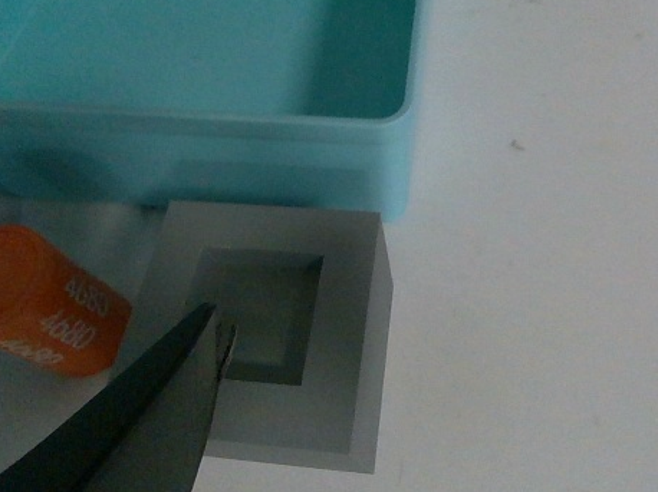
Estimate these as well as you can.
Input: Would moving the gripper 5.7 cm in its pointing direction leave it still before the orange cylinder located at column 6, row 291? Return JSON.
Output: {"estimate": true}
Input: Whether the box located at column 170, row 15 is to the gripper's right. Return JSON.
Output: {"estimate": false}
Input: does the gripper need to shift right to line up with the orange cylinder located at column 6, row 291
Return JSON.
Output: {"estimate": false}
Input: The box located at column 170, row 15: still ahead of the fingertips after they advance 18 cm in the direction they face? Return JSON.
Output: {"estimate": true}
